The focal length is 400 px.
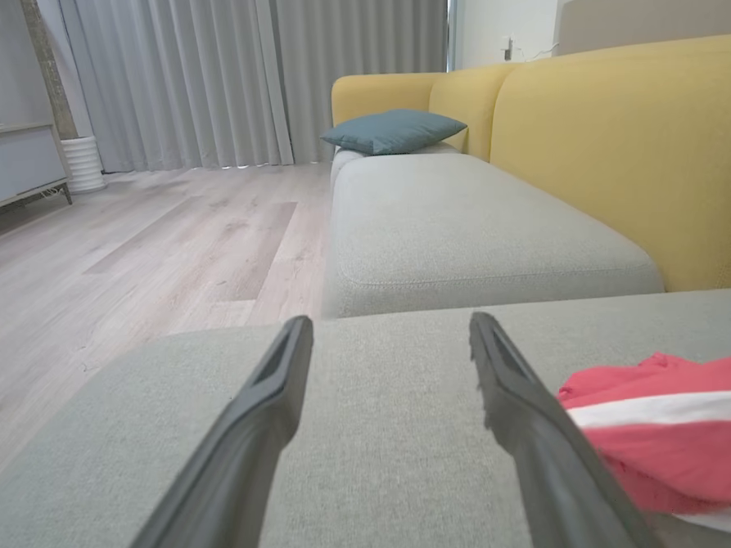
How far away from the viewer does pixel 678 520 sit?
19.8 centimetres

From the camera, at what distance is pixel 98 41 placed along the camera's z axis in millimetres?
3257

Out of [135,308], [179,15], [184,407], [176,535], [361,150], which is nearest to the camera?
[176,535]

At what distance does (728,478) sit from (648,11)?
1396mm

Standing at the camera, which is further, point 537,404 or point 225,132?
point 225,132

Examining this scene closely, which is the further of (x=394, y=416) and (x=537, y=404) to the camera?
(x=394, y=416)

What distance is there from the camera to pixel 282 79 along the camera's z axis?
3420 millimetres

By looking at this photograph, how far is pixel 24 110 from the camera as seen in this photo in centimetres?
273.6

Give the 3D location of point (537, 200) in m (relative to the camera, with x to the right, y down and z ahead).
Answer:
(0.387, -0.166, 0.885)

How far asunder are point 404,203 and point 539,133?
0.550 m

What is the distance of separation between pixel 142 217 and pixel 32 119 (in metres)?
1.373

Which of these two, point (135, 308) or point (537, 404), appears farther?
point (135, 308)

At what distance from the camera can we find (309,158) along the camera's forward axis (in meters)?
3.673

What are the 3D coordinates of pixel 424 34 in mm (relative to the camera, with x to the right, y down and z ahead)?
(486, -1968, 3314)

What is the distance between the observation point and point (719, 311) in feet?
1.288

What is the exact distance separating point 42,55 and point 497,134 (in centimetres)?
295.5

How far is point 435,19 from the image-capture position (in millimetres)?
3267

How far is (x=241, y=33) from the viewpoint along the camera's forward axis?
3270mm

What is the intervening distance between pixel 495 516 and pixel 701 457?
0.108m

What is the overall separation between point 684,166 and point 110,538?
846 mm

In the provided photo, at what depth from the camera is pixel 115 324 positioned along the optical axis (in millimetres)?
1200

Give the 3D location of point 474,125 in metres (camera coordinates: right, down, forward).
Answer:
(0.459, -0.626, 1.683)

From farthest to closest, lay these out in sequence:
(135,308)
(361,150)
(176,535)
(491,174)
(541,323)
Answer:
(361,150) > (135,308) > (491,174) > (541,323) > (176,535)
